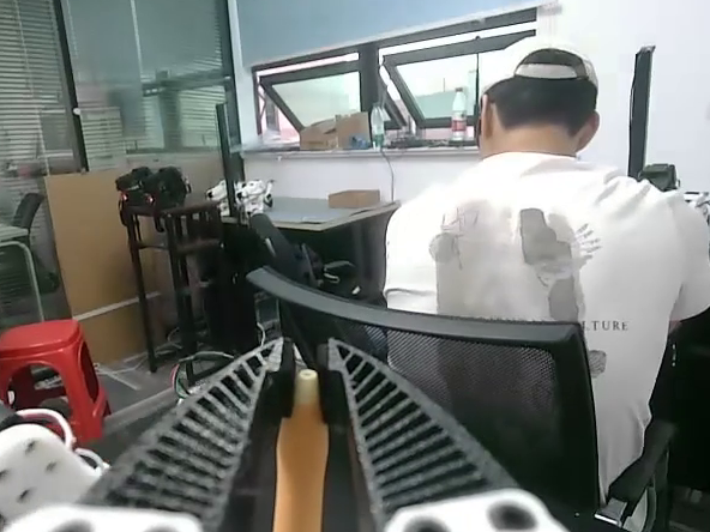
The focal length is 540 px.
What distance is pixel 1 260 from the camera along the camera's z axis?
5.119 ft

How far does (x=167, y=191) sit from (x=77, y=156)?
61.1 cm

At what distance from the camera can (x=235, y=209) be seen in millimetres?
1504

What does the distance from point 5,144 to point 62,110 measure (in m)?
0.22

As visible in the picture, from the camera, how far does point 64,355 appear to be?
1.20 m

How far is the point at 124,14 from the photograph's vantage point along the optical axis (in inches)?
77.08

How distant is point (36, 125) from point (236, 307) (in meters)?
0.94

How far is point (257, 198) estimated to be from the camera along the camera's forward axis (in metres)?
1.51

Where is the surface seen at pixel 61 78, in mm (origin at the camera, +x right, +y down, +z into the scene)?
(-990, -634, 1814)

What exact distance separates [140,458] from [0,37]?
2059 millimetres

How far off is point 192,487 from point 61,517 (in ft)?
0.06

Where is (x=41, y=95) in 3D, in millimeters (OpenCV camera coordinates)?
(-1039, -566, 1779)

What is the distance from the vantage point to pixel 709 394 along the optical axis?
1289mm

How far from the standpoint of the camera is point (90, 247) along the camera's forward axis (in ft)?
5.30

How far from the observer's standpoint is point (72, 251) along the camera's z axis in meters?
1.59

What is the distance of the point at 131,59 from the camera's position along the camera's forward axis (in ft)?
6.55

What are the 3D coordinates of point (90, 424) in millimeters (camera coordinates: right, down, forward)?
(-612, 367, 1258)

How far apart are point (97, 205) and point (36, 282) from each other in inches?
11.20
